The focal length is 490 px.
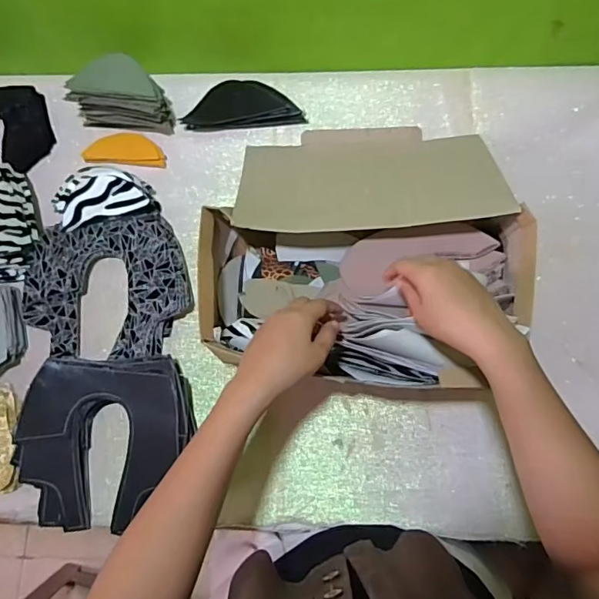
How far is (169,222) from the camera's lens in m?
0.644

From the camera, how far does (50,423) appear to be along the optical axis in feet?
1.832

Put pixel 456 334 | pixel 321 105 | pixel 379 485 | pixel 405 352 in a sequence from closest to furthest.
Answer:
pixel 456 334 < pixel 405 352 < pixel 379 485 < pixel 321 105

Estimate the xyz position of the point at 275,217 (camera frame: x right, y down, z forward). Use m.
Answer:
(-0.030, -0.102, 0.608)

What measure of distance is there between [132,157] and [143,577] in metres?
0.520

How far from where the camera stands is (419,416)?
0.572 m

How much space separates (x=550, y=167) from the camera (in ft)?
2.085

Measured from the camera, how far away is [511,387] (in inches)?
15.22

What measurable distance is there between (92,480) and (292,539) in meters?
0.241

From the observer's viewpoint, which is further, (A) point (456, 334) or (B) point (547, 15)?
(B) point (547, 15)

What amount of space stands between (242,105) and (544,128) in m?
0.404

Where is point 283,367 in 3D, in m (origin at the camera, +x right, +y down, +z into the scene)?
(-0.014, 0.059, 0.424)

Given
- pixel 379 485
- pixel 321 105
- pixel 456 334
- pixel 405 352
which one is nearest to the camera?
pixel 456 334

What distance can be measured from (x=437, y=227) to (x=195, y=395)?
1.145ft

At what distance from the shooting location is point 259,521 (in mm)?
544

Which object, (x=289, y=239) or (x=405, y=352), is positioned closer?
(x=405, y=352)

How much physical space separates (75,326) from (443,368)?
1.442 feet

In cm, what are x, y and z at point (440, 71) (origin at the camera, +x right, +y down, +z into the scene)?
(19.7, -31.8, 68.4)

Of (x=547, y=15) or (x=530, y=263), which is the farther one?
(x=547, y=15)

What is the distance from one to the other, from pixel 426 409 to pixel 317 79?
468 millimetres

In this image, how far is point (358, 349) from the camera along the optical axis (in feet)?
1.709

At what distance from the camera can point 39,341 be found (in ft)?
1.988

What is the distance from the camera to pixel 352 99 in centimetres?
68.5
